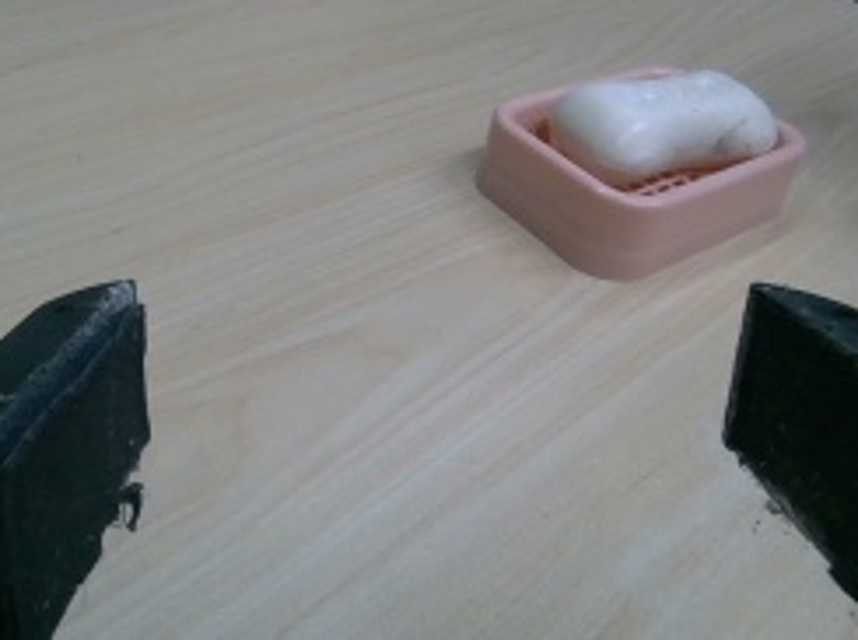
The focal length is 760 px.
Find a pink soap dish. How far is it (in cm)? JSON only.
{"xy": [621, 232], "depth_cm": 27.5}
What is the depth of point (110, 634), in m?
0.171
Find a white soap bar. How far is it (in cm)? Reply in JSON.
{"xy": [642, 127], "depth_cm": 28.4}
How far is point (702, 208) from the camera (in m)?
0.286
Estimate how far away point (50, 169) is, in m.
0.304
